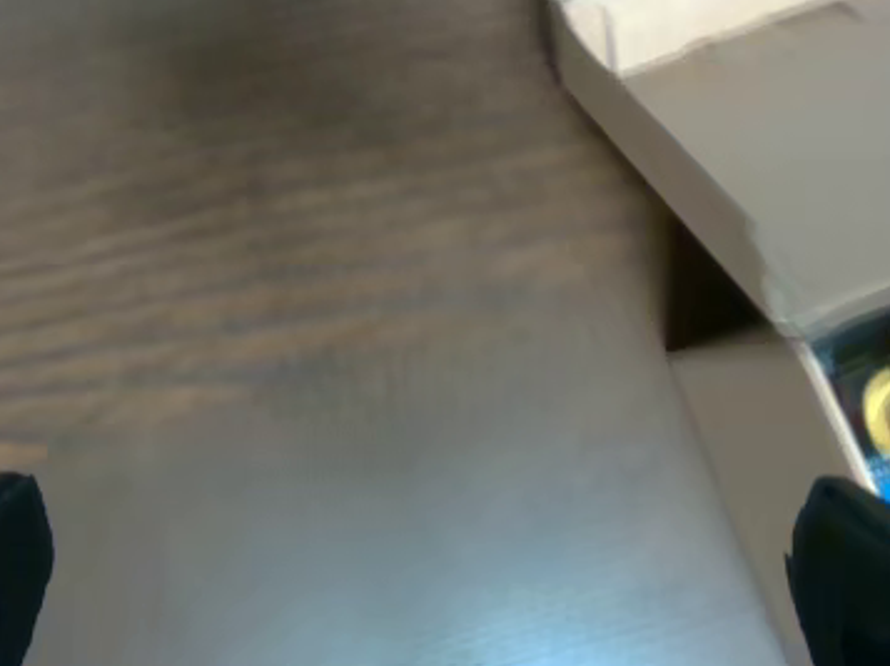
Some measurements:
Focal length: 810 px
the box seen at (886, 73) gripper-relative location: right 15.8 cm; up 0.3 cm; forward 19.4 cm
